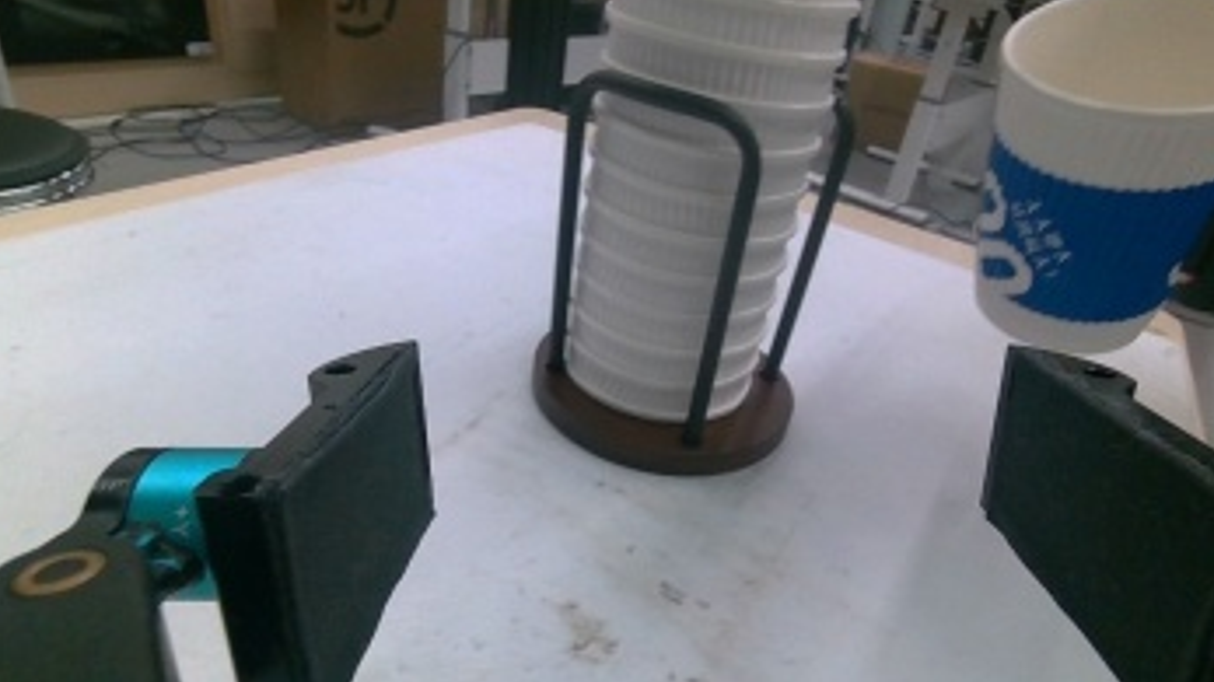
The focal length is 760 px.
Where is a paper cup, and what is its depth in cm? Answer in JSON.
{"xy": [1156, 75], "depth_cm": 21.8}
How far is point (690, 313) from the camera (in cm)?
25.7
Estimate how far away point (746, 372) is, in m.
0.29
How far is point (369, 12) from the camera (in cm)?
224.8
